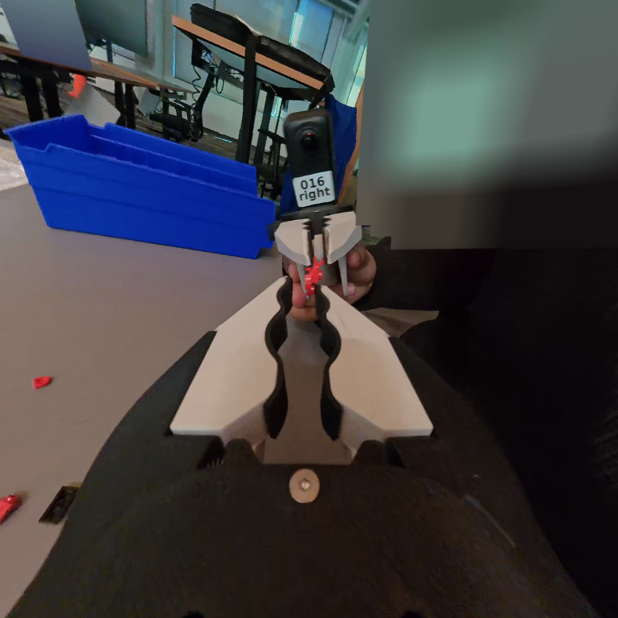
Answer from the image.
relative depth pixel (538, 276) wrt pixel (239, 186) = -32.0 cm.
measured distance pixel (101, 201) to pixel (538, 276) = 46.5 cm.
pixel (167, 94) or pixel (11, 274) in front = Pixel (11, 274).
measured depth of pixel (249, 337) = 9.3 cm.
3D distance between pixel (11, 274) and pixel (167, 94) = 465.6 cm.
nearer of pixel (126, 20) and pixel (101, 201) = Pixel (101, 201).
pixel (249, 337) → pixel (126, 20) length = 658.1 cm.
